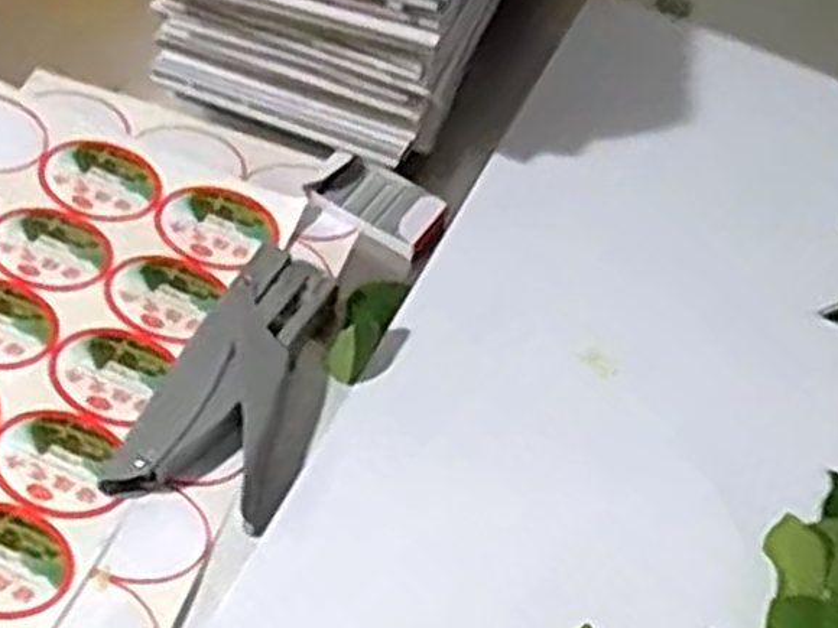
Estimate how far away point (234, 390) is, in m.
0.533
